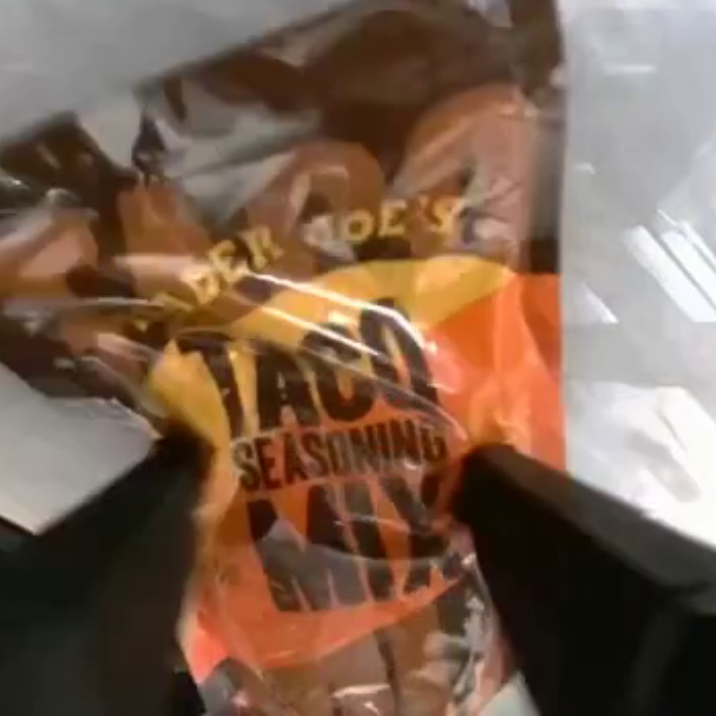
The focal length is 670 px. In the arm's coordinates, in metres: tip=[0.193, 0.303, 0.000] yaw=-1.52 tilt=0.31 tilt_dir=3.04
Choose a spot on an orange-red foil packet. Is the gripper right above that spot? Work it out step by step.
Orange-red foil packet: pixel (325, 409)
Where the gripper would land: (333, 463)
Offset right in the picture ~ -0.002 m
Offset up in the picture ~ 0.016 m
Picture right, in the arm's axes = (cos(yaw), sin(yaw)) = (cos(-1.52), sin(-1.52)) = (0.051, -0.999)
Picture up, in the arm's axes = (-sin(yaw), cos(yaw)) = (0.999, 0.051)
Move = offset right * picture right + offset up * picture up = -0.002 * (0.051, -0.999) + 0.016 * (0.999, 0.051) = (0.016, 0.003) m
Goal = tip + move = (0.193, 0.303) + (0.016, 0.003) = (0.209, 0.306) m
Distance to move = sqrt(0.016**2 + 0.003**2) = 0.016 m
Lined up (within 0.02 m)? 0.016 < 0.02, so yes
